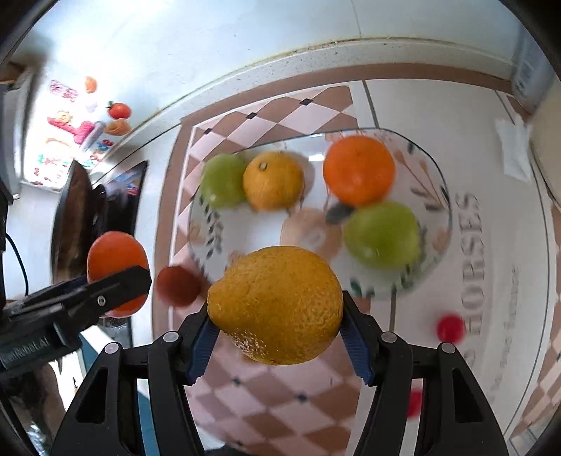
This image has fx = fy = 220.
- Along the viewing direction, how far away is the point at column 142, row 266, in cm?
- Approximately 11.8 centimetres
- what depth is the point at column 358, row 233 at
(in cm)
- Approximately 15.1 centimetres
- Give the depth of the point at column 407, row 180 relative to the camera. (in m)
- Approximately 0.175 metres
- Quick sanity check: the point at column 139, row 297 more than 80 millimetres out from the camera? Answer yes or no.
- Yes
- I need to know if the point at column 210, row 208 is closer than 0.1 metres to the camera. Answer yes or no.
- No
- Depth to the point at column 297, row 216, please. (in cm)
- Approximately 21.8 centimetres
